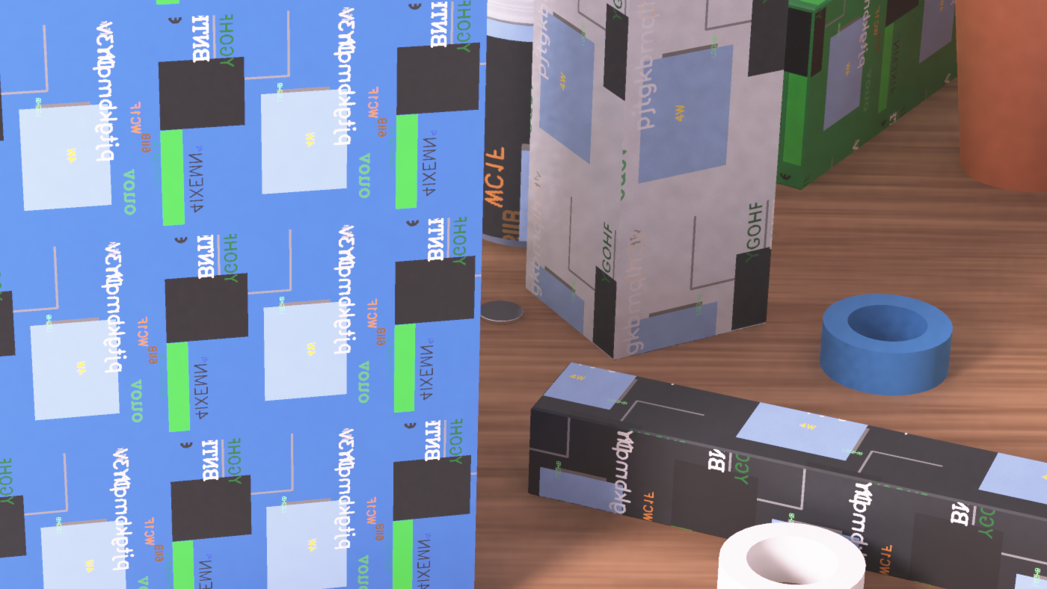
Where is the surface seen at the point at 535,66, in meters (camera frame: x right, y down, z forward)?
(0.005, -0.092, 1.231)

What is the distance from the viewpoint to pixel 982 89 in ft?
4.47

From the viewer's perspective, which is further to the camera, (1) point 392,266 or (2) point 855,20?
(2) point 855,20

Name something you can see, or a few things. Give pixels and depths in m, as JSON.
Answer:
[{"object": "coin", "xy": [501, 312], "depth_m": 1.254}]

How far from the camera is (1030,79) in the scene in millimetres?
1349

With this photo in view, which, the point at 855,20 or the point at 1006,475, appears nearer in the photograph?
the point at 1006,475

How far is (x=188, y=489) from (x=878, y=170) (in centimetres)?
49.1

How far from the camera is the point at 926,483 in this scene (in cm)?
106.9

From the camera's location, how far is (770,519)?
1092mm

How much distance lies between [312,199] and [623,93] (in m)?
0.23

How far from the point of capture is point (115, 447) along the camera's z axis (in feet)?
3.27

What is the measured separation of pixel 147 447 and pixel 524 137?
33.3cm

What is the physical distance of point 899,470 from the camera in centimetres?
107.7

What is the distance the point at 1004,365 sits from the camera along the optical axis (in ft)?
4.03

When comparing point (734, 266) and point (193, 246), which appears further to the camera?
point (734, 266)

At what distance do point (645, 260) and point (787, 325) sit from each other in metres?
0.08

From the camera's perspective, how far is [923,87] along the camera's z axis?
1.46 meters

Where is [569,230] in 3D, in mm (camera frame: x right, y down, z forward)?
(19, -26, 1233)
